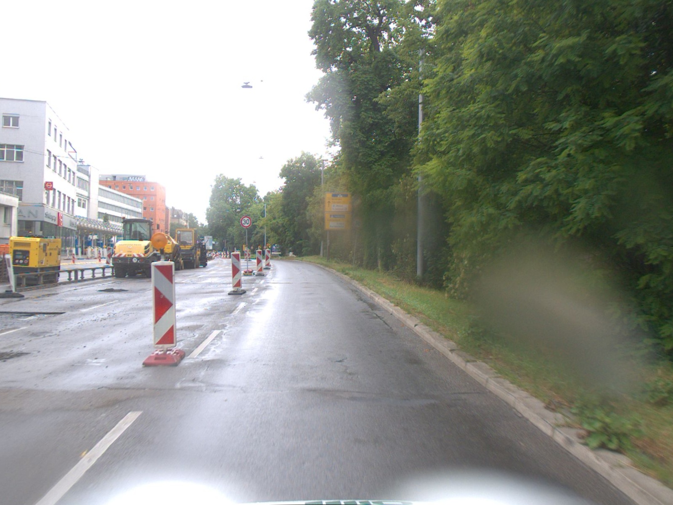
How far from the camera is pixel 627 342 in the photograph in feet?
35.1

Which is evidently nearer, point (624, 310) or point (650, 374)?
point (650, 374)

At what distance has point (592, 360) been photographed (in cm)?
925

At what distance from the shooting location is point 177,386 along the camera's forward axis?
706 cm

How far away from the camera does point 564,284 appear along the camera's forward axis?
39.0ft

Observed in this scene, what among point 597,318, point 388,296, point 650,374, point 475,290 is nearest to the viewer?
point 650,374

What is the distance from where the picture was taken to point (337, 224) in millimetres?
56923

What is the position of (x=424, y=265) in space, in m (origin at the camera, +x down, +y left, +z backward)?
(0.58, -4.13, -32.07)

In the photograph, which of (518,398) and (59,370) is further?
(59,370)

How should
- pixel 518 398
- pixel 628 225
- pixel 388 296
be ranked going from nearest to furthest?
1. pixel 518 398
2. pixel 628 225
3. pixel 388 296

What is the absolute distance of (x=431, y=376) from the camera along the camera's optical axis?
782 cm

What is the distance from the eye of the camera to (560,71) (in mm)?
10812

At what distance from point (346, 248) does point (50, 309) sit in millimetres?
48747

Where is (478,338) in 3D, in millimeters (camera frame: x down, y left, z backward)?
(1166, -2003, -9661)

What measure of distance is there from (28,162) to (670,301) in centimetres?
7701

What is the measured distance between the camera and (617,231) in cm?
1004

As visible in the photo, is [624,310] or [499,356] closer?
[499,356]

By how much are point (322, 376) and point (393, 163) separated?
41.1 meters

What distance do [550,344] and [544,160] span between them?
313 cm

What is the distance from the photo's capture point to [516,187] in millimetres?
11542

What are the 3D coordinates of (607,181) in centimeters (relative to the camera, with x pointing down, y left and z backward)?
(-98, -391, -985)

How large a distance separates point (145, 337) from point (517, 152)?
823cm

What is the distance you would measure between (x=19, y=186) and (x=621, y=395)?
79.8m
